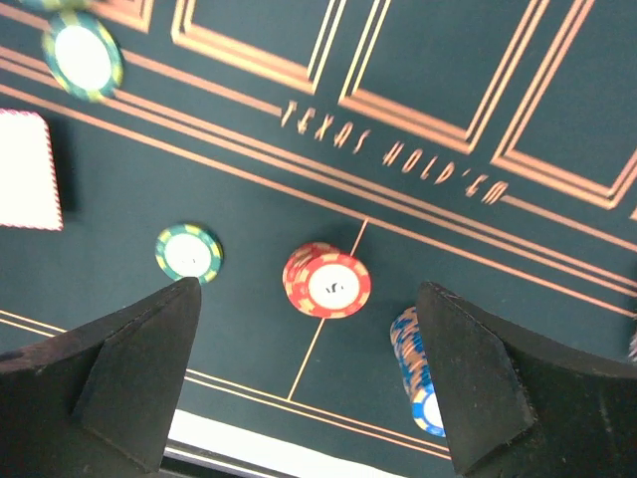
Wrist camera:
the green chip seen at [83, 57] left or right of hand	Left.
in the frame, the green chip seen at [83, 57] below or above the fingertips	Above.
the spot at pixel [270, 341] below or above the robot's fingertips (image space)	Below.
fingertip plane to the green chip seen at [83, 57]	120 mm.
